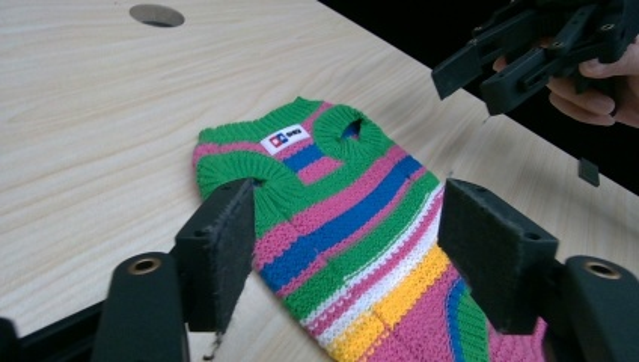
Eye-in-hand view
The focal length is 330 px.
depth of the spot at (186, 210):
186mm.
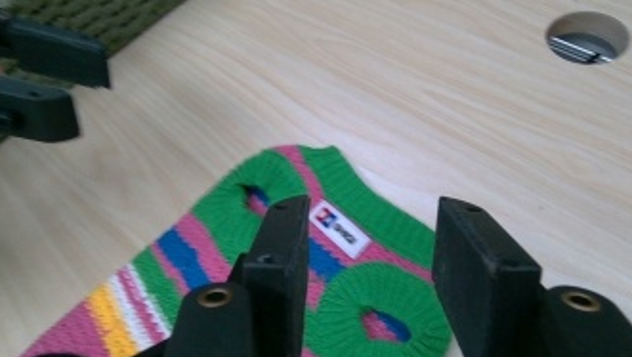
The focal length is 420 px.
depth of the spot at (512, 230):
214mm.
